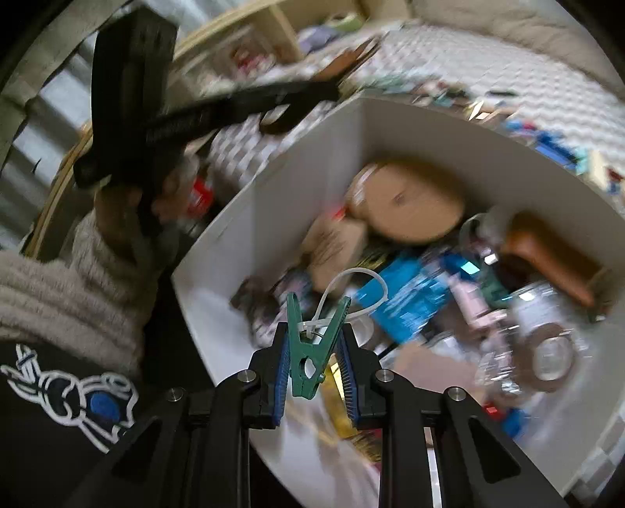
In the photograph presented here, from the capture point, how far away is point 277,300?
22.6cm

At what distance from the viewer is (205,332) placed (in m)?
0.162

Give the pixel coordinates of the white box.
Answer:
(293, 176)

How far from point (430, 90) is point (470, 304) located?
406 millimetres

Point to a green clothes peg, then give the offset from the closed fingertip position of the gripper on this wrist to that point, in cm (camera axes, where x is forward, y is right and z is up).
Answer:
(309, 352), offset (-2.6, -0.4, -0.1)

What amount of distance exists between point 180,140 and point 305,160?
0.146 m

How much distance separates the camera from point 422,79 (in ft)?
1.113

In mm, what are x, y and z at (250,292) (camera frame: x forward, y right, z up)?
(244, -66, -24)

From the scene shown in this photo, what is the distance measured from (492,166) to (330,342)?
0.624 feet

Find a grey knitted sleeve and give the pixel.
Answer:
(59, 293)

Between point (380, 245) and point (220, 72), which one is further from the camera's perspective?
point (220, 72)

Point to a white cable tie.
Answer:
(352,285)

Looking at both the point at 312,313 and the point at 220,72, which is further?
the point at 220,72

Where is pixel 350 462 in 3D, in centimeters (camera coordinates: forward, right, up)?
(14.3, 2.8, -15.1)

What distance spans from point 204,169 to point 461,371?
2.497ft

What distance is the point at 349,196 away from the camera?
0.242 metres

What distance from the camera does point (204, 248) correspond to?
0.652 feet

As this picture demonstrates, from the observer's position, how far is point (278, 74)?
1.892 feet

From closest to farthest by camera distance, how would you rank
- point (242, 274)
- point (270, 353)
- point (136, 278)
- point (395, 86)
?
point (270, 353) < point (136, 278) < point (242, 274) < point (395, 86)

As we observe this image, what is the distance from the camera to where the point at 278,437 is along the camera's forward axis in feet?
0.395

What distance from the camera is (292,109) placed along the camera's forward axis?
121 mm
